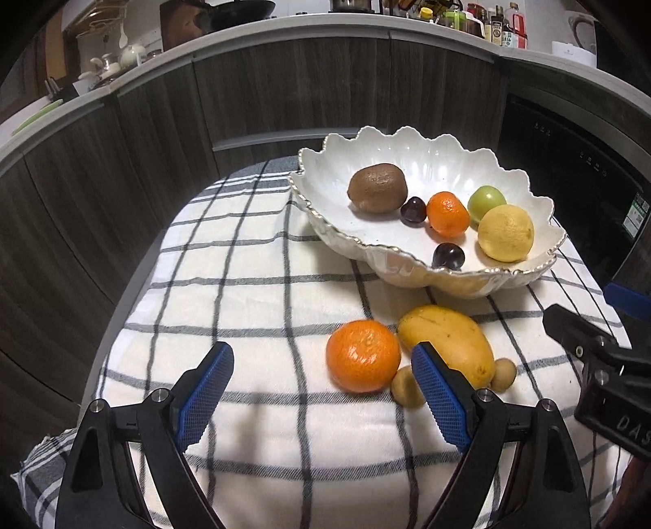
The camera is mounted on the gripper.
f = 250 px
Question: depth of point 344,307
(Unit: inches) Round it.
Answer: 8 inches

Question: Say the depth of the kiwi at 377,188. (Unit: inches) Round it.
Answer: 9 inches

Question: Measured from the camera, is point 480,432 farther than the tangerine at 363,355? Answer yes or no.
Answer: No

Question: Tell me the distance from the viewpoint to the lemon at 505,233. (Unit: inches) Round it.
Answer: 7 inches

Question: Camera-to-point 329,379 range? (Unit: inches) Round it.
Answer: 6 inches

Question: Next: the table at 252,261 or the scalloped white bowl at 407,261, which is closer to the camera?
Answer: The scalloped white bowl

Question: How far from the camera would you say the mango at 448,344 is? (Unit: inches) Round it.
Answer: 5 inches

